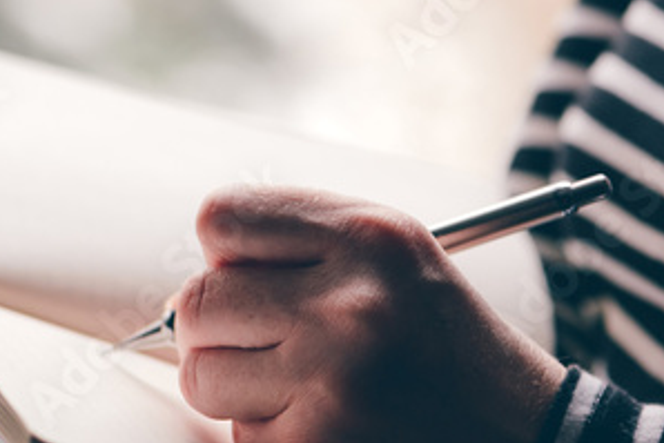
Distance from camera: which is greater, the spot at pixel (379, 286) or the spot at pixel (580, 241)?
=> the spot at pixel (580, 241)
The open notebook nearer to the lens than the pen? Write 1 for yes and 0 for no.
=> 0
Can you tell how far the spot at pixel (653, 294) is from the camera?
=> 39.1 cm
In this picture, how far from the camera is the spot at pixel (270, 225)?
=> 29.3 cm
